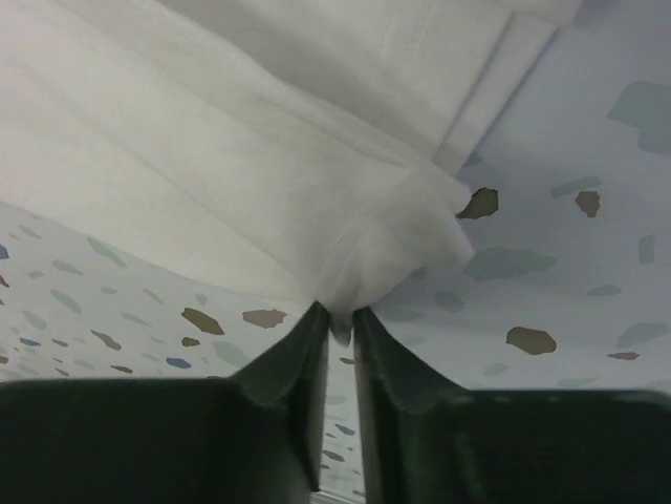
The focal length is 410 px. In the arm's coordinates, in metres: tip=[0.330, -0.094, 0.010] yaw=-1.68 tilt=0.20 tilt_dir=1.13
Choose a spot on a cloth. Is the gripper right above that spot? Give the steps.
Cloth: pixel (150, 137)
Spot straight below the gripper: (340, 308)
Gap right in the picture ≈ -0.053 m
Gap up in the picture ≈ 0.063 m
Picture right, in the arm's axes = (cos(yaw), sin(yaw)) = (cos(-1.68), sin(-1.68)) = (-0.109, -0.994)
Picture up, in the arm's axes = (-sin(yaw), cos(yaw)) = (0.994, -0.109)
Move = gap right × picture right + gap up × picture up = -0.053 × (-0.109, -0.994) + 0.063 × (0.994, -0.109) = (0.068, 0.046) m
Goal = tip + move = (0.330, -0.094) + (0.068, 0.046) = (0.398, -0.048) m
Length of the move = √(0.068² + 0.046²) = 0.082 m
Lined up (within 0.02 m)? 0.082 ≥ 0.02, so no
